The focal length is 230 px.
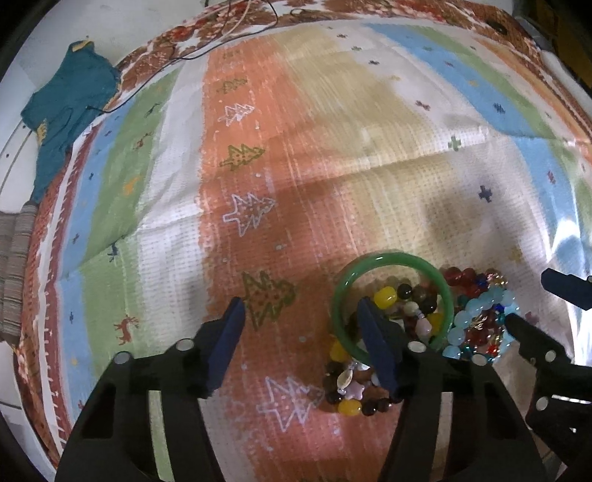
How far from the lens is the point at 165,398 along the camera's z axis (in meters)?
0.05

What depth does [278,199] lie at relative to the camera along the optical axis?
0.546 ft

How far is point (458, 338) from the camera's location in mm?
101

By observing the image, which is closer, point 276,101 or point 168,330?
point 168,330

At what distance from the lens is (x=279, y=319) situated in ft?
0.44

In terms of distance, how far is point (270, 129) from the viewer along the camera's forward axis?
7.75 inches

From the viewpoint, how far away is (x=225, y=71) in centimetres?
26.2

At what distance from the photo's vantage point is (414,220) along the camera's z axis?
144 millimetres

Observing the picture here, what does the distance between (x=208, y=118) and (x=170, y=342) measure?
230 millimetres

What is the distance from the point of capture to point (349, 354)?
0.11 metres

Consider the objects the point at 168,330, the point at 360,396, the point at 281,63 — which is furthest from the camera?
the point at 281,63

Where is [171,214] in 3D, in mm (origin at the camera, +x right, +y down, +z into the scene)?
(-108, -23, 177)

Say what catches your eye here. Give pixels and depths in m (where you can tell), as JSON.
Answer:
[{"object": "teal garment", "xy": [69, 110]}, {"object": "striped cushion", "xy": [13, 268]}, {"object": "mixed bead bracelet", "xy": [348, 405]}, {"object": "striped cloth", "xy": [334, 155], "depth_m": 0.174}, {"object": "light blue bead bracelet", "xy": [464, 327]}, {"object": "green bangle", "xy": [393, 259]}]

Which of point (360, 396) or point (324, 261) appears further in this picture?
point (324, 261)

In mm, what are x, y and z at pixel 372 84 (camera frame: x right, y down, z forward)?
(84, -176, 202)

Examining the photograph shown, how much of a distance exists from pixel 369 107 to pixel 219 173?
0.16m

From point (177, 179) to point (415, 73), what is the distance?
1.014 feet

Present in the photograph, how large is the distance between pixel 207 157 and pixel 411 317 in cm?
21.1
